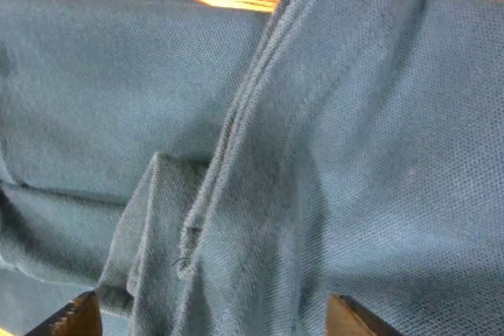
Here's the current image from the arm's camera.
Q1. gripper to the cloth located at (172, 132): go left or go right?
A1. left

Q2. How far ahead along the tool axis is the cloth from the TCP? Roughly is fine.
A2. approximately 91 mm

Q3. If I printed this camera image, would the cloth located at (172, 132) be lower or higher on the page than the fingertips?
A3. higher

